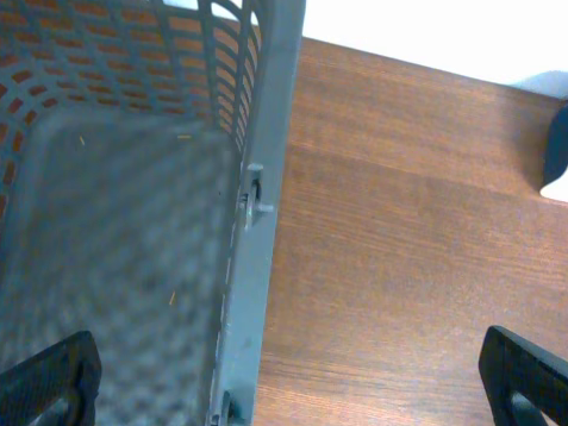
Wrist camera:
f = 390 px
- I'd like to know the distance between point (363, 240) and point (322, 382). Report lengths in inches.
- about 6.7in
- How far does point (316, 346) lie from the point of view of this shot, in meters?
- about 0.442m
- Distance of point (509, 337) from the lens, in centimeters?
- about 8.4cm
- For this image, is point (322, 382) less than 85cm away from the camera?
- yes
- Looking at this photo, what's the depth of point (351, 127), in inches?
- about 19.3in
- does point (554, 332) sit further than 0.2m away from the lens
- yes
